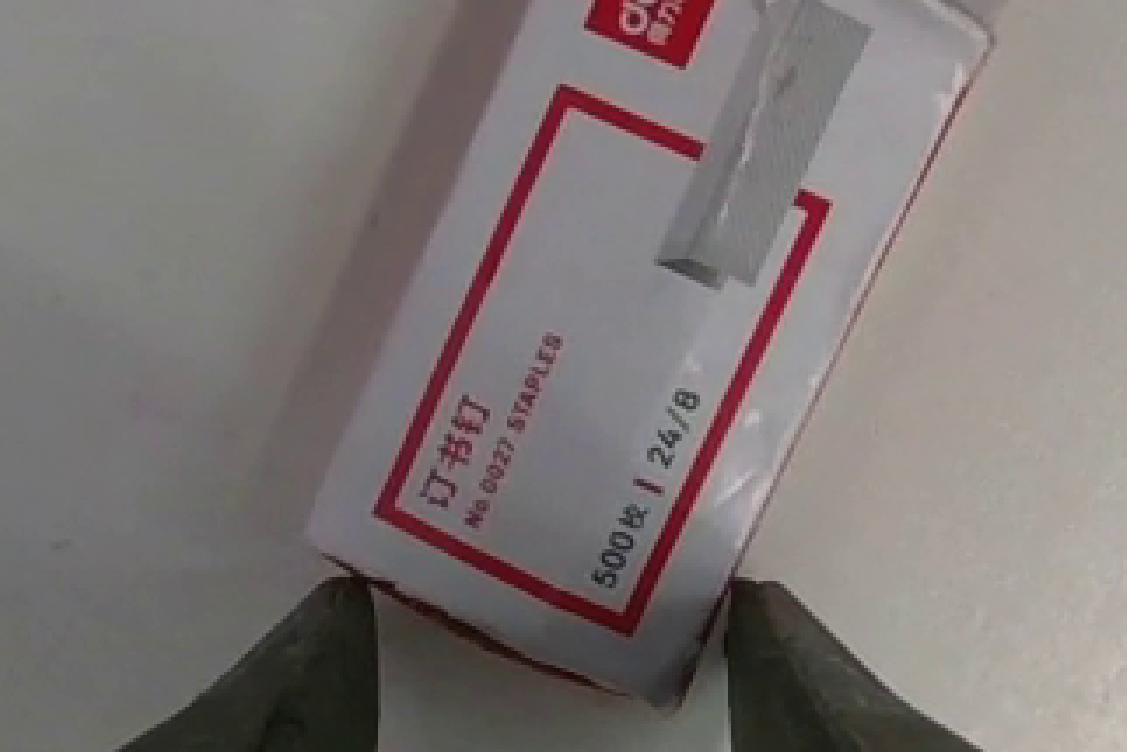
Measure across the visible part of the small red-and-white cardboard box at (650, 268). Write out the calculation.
Actual size ≈ 3.6 cm
Edge pixels: (461, 178), (831, 354)
Apparent size = √((831 − 461)² + (354 − 178)²) = 410 px
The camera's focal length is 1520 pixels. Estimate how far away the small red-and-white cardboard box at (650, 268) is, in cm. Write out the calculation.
Distance from the camera = focal length × actual size / apparent size = 1520 × 3.6 / 410 = 13.3 cm
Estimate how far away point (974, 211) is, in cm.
14.6
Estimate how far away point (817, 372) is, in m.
0.132
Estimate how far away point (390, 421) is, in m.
0.139
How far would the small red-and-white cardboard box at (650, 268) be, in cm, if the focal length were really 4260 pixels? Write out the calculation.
Distance from the camera = focal length × actual size / apparent size = 4260 × 3.6 / 410 = 37.4 cm
